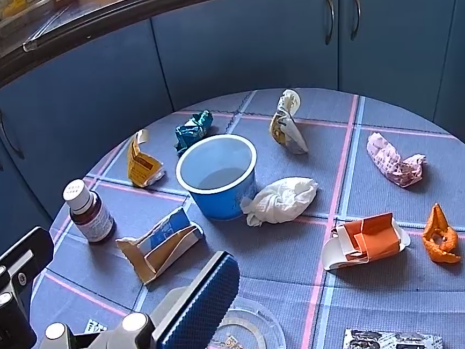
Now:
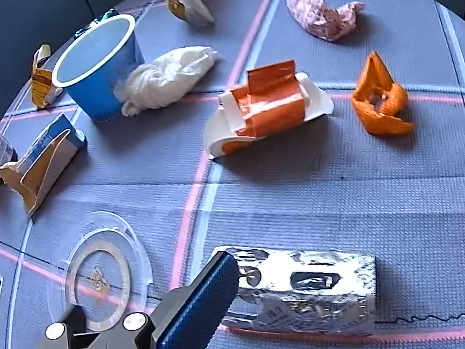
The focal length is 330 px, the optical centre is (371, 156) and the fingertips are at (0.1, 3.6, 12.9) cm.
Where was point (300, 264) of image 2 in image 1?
[400, 340]
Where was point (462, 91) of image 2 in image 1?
out of view
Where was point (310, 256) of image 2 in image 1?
[405, 335]
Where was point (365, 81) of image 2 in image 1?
[431, 226]
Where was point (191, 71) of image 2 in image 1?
[303, 200]
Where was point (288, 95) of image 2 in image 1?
[389, 237]
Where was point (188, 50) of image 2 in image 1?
[298, 181]
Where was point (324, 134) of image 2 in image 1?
[404, 260]
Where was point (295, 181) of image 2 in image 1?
[387, 290]
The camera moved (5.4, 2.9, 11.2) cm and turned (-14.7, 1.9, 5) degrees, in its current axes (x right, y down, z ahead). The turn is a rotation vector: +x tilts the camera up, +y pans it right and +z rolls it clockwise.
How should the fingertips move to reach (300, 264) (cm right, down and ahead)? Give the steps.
In image 1: (400, 340)
Lens distortion: too large to triangulate
Estimated depth ≈ 13.3 cm
Right of the camera ≈ -3.0 cm
Down from the camera ≈ 4.6 cm
Offset = (right, down, depth) − fingertips = (-3.0, 4.6, 13.3) − (0.1, 3.6, 12.9) = (-3.1, 1.0, 0.4) cm
Would closing now pinch that exact spot? maybe
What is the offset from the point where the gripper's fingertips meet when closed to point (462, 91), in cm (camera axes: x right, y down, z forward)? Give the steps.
In image 1: out of view, so can't triangulate
Estimated depth ≈ 22.3 cm
Right of the camera ≈ 6.4 cm
Down from the camera ≈ -4.6 cm
Offset = (right, down, depth) − fingertips = (6.4, -4.6, 22.3) − (0.1, 3.6, 12.9) = (6.3, -8.2, 9.4) cm
Would closing now pinch that exact spot? no
